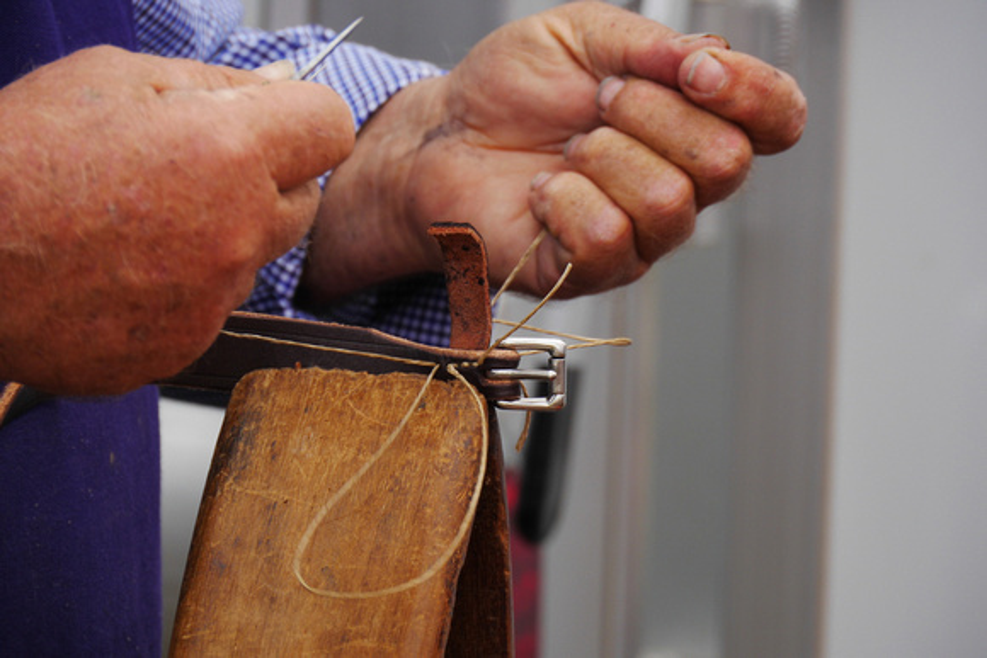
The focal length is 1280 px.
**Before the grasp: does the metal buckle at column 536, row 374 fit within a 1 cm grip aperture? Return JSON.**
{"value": false}

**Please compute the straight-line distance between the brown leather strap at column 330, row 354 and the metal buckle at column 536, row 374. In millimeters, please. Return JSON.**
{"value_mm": 67}

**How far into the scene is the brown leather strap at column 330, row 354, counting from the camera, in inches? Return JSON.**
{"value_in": 16.2}

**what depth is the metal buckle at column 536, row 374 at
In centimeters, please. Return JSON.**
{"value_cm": 41.5}

